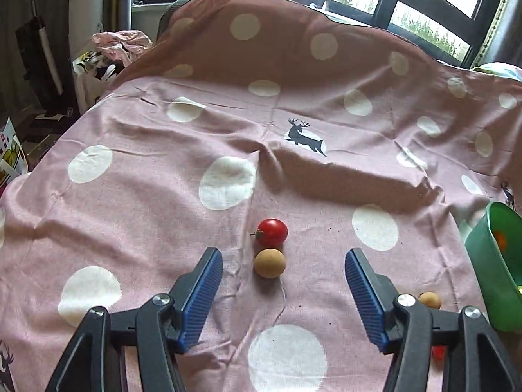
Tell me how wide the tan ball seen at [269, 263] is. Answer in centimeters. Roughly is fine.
roughly 3 cm
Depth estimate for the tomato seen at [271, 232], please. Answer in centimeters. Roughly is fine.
roughly 22 cm
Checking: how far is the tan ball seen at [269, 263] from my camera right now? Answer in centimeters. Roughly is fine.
roughly 20 cm
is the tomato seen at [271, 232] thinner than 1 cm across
no
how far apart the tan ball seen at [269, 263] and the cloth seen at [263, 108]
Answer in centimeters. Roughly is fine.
roughly 30 cm
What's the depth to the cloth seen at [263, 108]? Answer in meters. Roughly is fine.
roughly 0.41 m
